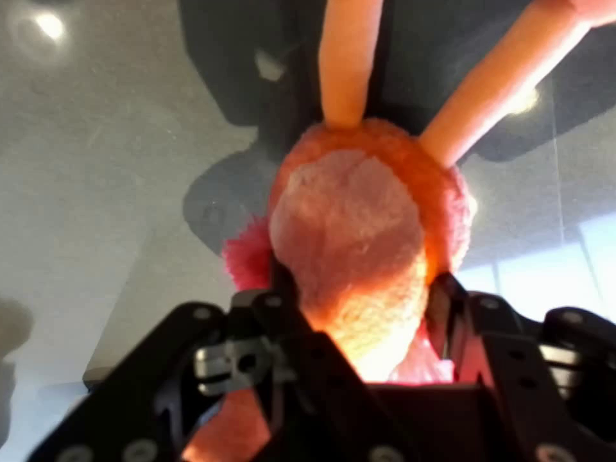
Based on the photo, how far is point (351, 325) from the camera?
0.484ft

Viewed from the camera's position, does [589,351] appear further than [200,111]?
No

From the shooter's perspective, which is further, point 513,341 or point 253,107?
point 253,107

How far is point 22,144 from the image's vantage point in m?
0.217

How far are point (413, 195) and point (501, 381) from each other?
71 millimetres

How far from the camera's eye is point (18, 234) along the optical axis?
27.5 cm

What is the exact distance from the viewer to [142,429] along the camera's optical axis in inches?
3.17

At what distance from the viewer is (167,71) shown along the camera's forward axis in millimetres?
178

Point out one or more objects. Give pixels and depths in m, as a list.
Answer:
- pink plush toy (353, 219): 0.148 m

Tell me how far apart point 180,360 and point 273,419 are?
28 mm

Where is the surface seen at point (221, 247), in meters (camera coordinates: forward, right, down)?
(0.257, -0.048, 0.009)

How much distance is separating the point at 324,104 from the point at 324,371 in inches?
4.02

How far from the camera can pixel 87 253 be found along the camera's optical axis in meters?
0.280

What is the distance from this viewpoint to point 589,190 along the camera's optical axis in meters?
0.197

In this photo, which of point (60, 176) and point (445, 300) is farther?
point (60, 176)

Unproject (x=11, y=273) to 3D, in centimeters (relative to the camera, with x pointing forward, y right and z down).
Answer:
(31.1, -20.5, 2.9)

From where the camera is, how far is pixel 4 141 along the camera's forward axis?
21.7cm

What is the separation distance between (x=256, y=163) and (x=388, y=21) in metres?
0.082
